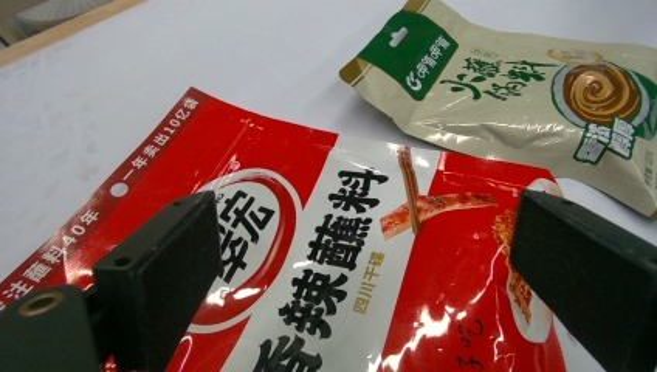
Could you estimate how far pixel 422,27 is from the camera (centimetres)?
Answer: 23.1
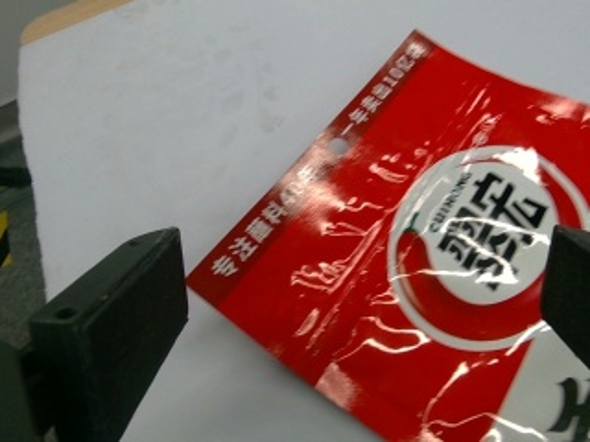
Could you estimate how far pixel 323,118 is from the camera (centimetres)?
Answer: 19.5
